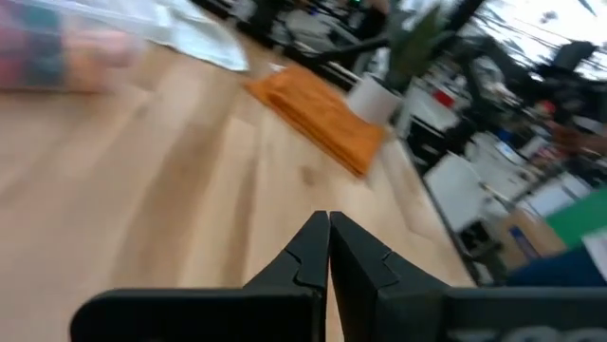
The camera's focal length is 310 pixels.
(1) how far is it the spot at pixel (358, 258) to the spot at pixel (297, 81)
I need it in inches. Digits only.
Solution: 20.4
(2) Please report the distance between the lens and the spot at pixel (168, 126). I need it in inches. Digits only.
Solution: 11.7
(3) Which is the more faraway one, the spot at pixel (270, 141) or the spot at pixel (297, 81)?
Solution: spot at pixel (297, 81)
(4) What's the range from the camera to the spot at pixel (269, 188)? I need it in inches. Digits only.
Solution: 12.4
(5) Which is more close to camera, the spot at pixel (532, 234) or the spot at pixel (358, 258)?
Solution: spot at pixel (358, 258)
